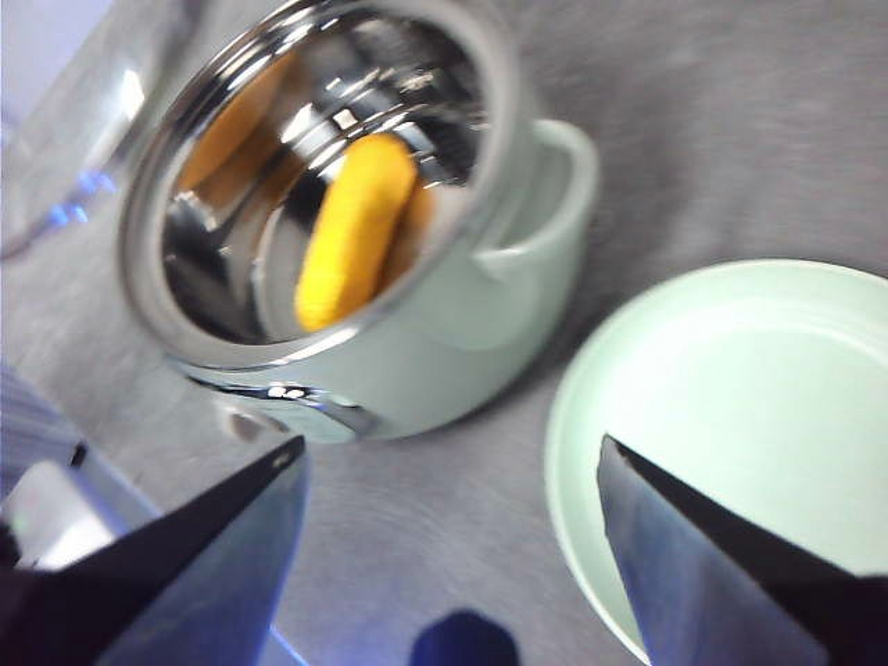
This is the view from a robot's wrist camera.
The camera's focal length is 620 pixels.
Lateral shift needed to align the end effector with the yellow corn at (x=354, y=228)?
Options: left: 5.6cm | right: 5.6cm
left: 5.6cm

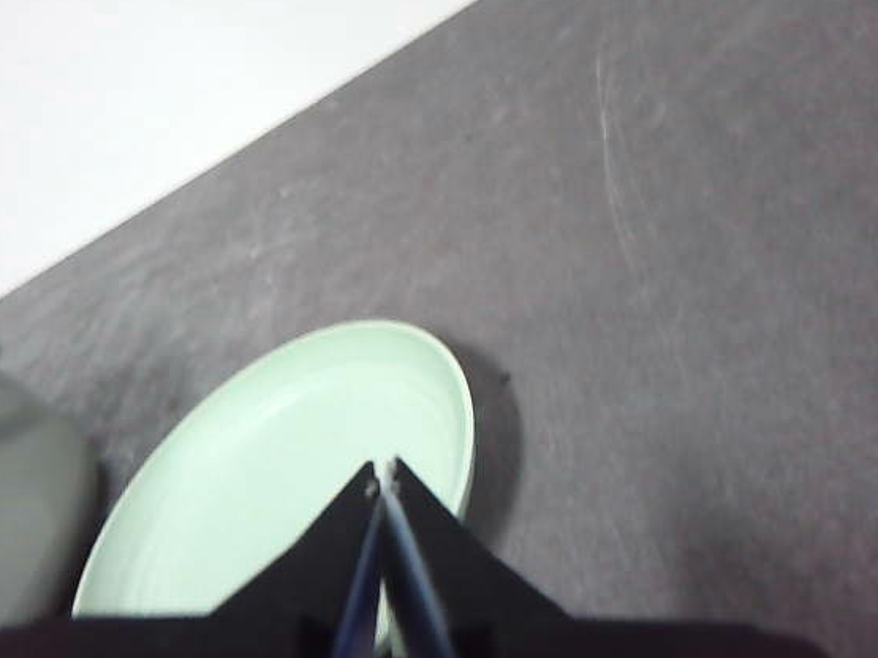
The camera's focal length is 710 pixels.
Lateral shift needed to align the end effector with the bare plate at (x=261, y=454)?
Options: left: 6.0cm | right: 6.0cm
left: 6.0cm

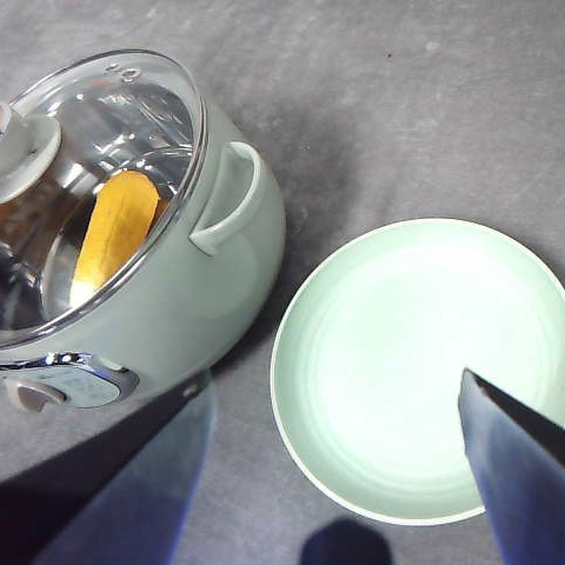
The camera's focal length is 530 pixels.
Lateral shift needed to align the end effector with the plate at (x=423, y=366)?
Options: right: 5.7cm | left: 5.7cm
right: 5.7cm

